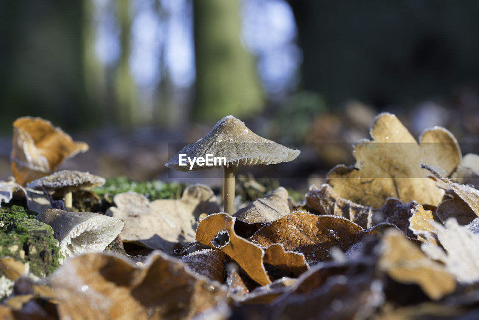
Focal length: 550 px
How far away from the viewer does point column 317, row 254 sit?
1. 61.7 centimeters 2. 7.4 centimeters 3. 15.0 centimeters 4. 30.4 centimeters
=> 3
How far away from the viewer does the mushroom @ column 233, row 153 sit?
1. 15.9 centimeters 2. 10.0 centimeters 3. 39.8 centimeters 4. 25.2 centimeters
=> 1
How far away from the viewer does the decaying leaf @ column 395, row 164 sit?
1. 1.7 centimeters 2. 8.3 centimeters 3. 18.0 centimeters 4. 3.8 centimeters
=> 3
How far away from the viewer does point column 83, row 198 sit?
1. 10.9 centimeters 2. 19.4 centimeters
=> 2
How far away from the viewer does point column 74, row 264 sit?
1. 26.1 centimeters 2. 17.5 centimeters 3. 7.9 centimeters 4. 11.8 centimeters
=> 4
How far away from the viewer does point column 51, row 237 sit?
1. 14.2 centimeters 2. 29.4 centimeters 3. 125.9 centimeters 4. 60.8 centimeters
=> 1
